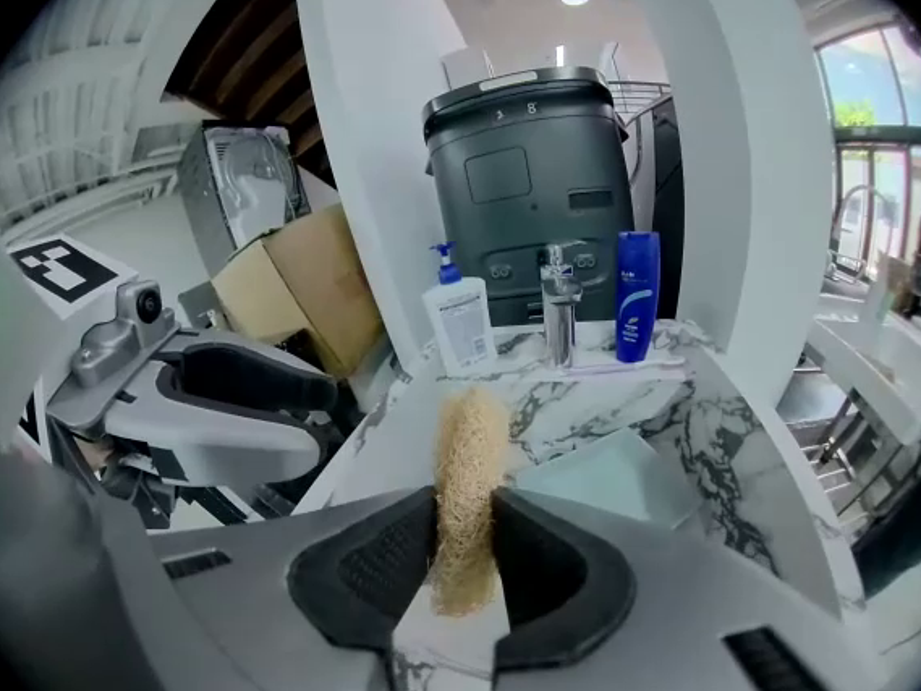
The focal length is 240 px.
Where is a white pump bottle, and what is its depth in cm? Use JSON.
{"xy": [460, 322], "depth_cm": 34.1}
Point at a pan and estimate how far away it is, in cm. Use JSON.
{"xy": [635, 466], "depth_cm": 30.5}
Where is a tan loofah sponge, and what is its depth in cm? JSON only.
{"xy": [468, 483], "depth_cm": 9.9}
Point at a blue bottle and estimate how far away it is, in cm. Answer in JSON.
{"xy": [638, 295], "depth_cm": 26.3}
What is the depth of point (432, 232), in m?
0.884
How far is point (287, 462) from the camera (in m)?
0.084
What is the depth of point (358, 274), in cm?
71.1
